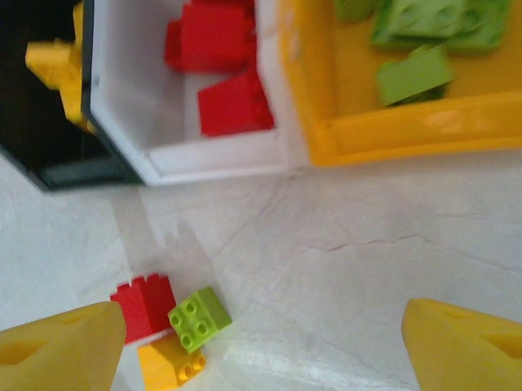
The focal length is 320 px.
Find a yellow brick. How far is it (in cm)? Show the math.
Location: (167, 366)
Endpoints: (143, 374), (199, 349)
Apparent span = √((199 - 143)² + (374 - 349)²) = 61 px
True span ≈ 4.1 cm
Depth = focal length · true span / apparent span = 320 · 4.1 / 61 = 21.5 cm
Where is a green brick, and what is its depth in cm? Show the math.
Location: (199, 319)
Endpoints: (177, 334), (220, 302)
Apparent span = √((220 - 177)² + (334 - 302)²) = 54 px
True span ≈ 3.6 cm
Depth = focal length · true span / apparent span = 320 · 3.6 / 54 = 21.3 cm
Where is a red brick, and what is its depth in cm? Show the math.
Location: (143, 305)
Endpoints: (135, 278), (155, 334)
Apparent span = √((155 - 135)² + (334 - 278)²) = 59 px
True span ≈ 4.2 cm
Depth = focal length · true span / apparent span = 320 · 4.2 / 59 = 22.8 cm
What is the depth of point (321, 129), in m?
0.160
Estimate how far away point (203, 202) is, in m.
0.247
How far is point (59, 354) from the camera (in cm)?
6.6
